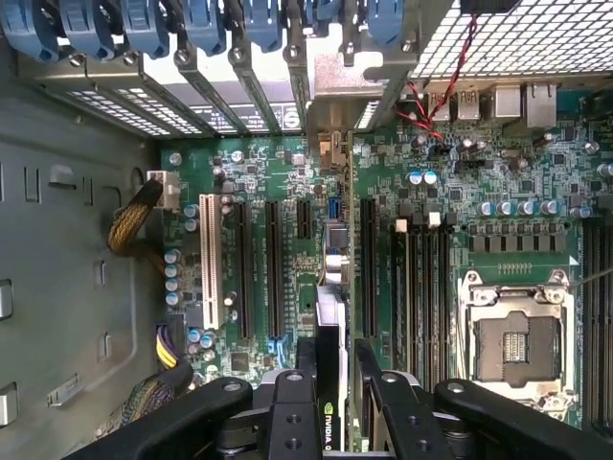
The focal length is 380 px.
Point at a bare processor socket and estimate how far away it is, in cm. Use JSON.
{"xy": [518, 335], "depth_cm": 24.4}
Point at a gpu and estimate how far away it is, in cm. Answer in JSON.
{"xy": [330, 321], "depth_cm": 15.3}
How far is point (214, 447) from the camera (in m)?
0.100
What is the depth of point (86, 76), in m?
0.140
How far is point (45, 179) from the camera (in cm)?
15.6
